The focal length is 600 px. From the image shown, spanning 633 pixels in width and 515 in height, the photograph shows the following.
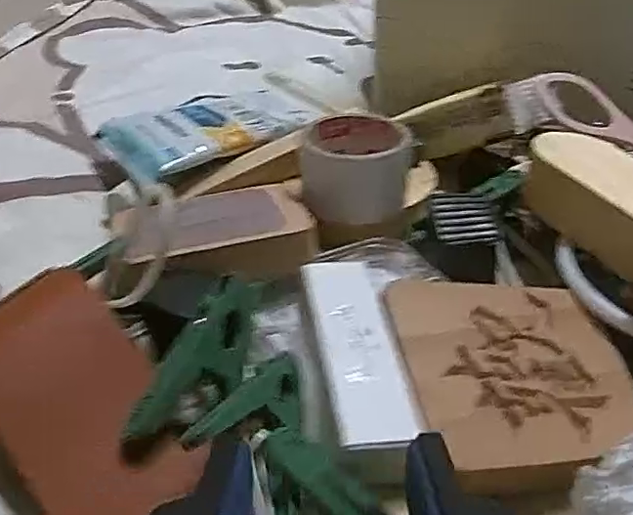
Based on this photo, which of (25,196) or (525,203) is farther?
(25,196)

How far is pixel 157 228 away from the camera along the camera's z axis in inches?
8.22

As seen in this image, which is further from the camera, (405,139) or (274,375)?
(405,139)

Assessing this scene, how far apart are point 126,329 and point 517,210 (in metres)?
0.159

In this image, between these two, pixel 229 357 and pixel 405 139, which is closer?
pixel 229 357

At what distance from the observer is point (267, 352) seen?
0.524 feet

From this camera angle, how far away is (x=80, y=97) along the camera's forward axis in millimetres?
349

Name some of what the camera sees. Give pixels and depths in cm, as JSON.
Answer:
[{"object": "carved wooden block", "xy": [516, 382], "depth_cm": 14.9}, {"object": "tape roll", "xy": [358, 165], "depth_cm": 21.5}, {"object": "white shoe box", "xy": [603, 43], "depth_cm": 28.6}]

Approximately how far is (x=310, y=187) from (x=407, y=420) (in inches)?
4.69

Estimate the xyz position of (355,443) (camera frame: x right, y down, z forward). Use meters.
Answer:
(0.008, 0.040, 0.124)

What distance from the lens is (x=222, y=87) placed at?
0.382 meters

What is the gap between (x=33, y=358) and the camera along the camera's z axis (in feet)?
0.461

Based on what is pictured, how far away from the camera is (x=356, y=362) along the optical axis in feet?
0.472

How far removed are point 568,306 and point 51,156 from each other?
25.2 centimetres

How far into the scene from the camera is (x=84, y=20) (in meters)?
0.459

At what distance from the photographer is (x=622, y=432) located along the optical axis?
141mm

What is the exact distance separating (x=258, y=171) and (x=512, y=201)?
0.350ft

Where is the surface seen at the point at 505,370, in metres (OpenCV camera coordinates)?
(0.050, 0.030, 0.152)
